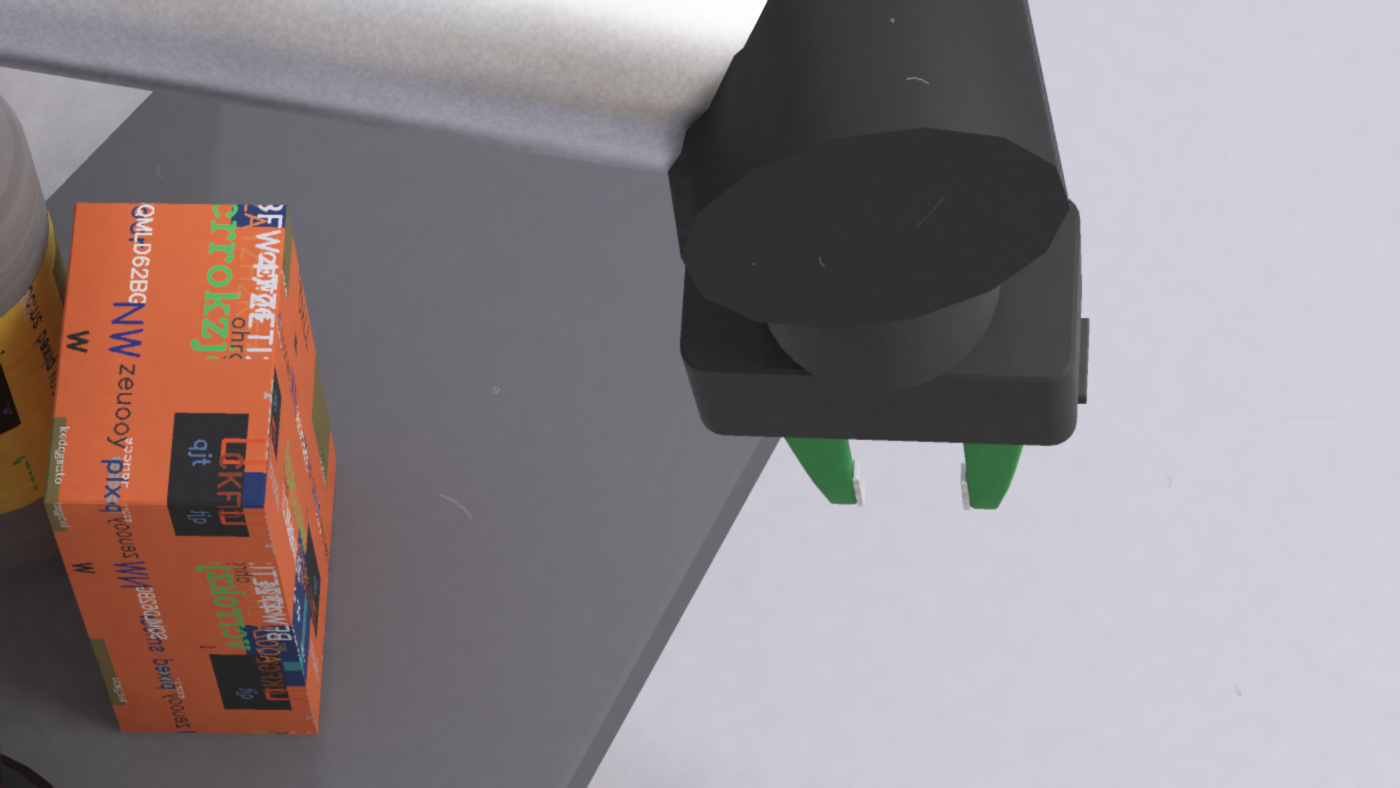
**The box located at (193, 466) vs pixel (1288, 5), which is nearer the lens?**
The box located at (193, 466).

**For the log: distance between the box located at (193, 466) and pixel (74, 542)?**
About 0.05 m.

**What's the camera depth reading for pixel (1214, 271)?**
About 2.15 m.

